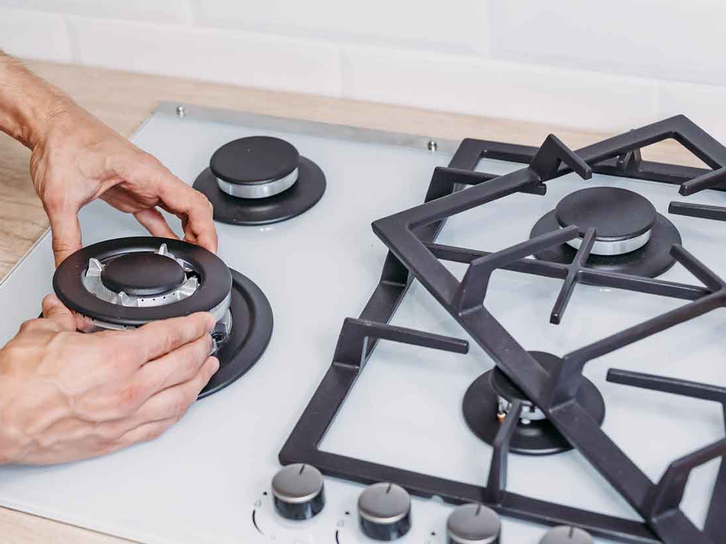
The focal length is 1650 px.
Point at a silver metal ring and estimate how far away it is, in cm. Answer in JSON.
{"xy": [258, 187], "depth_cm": 130.3}
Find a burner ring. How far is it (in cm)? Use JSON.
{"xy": [153, 305], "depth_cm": 113.1}
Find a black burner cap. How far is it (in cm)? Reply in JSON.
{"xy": [607, 213], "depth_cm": 120.2}
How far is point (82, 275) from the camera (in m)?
1.16
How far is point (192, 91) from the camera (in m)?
1.50
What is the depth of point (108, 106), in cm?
149.0
